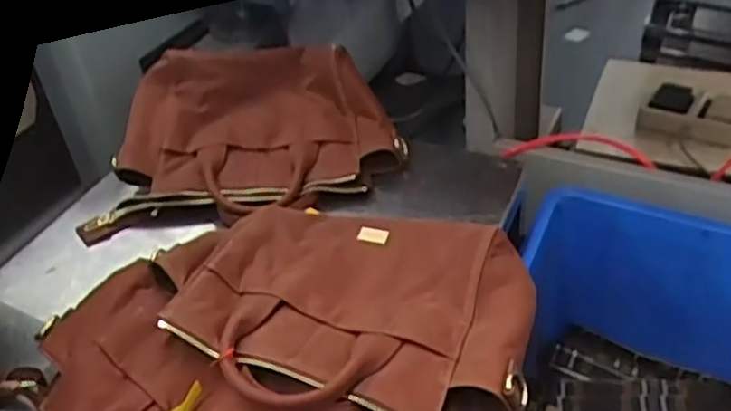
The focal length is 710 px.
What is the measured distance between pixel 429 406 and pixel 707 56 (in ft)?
4.786

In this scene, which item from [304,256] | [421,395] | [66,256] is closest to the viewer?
[421,395]

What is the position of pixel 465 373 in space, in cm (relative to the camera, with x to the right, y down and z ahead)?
(7.4, 12.5, 53.0)

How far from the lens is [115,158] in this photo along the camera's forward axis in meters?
0.757

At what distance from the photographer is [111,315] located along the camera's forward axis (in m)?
0.577

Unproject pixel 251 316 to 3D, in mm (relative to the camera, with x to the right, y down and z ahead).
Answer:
(-90, 88, 564)

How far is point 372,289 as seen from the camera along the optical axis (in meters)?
0.616

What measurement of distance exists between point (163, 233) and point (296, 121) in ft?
0.631

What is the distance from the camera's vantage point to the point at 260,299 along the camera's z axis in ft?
1.903

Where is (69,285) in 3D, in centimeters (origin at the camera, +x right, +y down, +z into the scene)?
(-28.4, 7.7, 68.3)

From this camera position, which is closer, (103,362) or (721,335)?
(103,362)

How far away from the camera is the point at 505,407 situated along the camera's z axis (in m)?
0.515

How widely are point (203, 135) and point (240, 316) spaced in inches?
11.68

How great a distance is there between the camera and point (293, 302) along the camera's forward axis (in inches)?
23.00

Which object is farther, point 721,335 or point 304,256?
point 721,335

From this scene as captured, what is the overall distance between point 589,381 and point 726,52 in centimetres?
100.4

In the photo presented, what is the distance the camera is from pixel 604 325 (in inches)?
37.58

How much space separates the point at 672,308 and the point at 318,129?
19.57 inches

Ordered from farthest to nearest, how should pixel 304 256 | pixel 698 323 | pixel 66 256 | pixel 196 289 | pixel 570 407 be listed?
pixel 570 407 → pixel 698 323 → pixel 66 256 → pixel 304 256 → pixel 196 289

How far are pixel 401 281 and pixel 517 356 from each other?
125 mm

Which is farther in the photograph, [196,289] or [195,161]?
[195,161]

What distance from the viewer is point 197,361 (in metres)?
0.541

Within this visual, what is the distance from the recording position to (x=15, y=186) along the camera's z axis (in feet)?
3.498
